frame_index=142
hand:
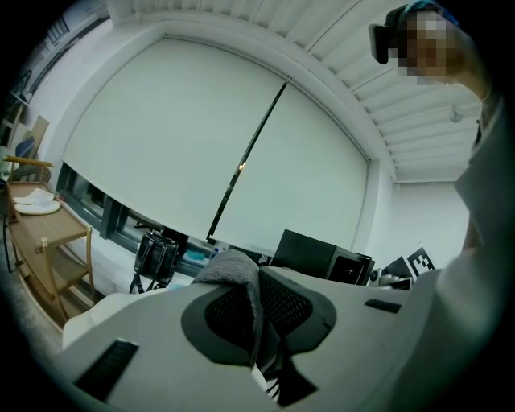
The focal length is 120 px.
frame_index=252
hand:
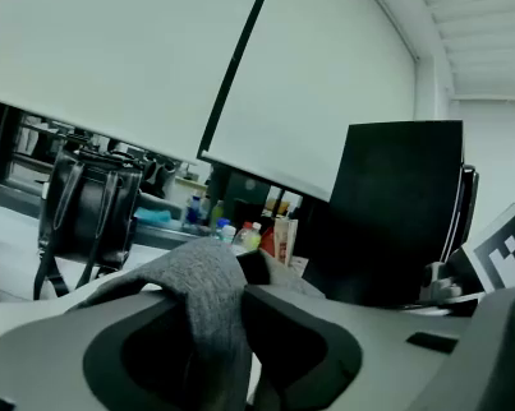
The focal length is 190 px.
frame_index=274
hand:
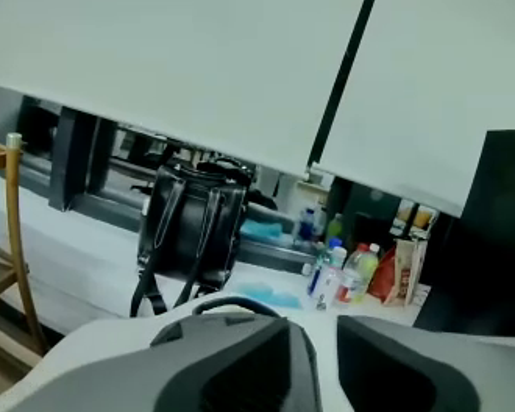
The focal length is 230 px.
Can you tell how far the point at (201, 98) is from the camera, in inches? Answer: 25.0in
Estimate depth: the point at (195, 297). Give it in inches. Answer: 23.5in
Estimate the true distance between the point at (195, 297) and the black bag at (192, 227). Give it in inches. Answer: 7.0in
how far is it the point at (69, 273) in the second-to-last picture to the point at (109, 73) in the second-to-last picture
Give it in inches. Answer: 22.4in
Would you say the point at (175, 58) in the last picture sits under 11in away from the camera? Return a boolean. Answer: false
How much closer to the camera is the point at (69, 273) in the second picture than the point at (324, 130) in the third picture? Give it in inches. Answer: 12.3in
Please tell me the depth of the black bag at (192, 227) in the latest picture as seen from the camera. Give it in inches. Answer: 24.3in
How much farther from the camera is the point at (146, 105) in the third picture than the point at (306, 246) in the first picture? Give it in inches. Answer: 5.2in
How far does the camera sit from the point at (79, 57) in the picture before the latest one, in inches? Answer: 12.4in
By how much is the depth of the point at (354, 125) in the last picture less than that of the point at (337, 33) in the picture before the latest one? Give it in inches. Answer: 6.0in
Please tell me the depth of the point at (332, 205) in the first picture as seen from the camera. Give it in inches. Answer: 46.5in
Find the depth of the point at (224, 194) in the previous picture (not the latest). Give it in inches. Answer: 49.3in
